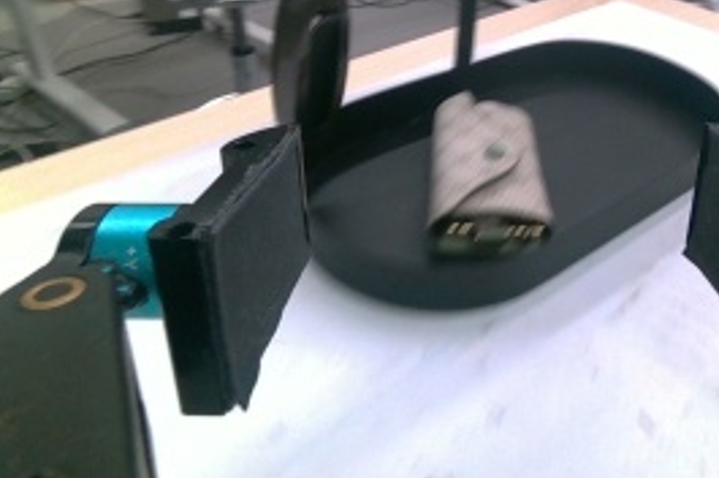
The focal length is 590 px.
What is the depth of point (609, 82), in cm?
45.2
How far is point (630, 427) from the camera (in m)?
0.225
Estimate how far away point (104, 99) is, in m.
1.601
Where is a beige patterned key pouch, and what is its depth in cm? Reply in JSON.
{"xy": [489, 210], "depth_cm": 28.5}
